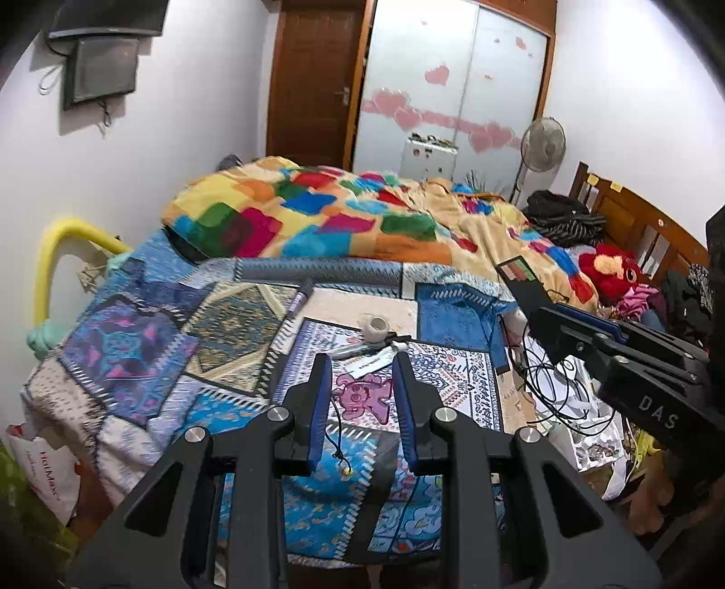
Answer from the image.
more distant: the spot at (285, 306) or the spot at (533, 94) = the spot at (533, 94)
spatial distance the spot at (537, 407) to the spot at (285, 306) = 524 mm
the spot at (516, 439) depth value = 63 mm
the spot at (533, 94) to the spot at (516, 439) straight line = 2613 mm
the spot at (417, 340)-the spot at (301, 230) closer to camera = the spot at (417, 340)
the spot at (537, 407) depth = 443 mm
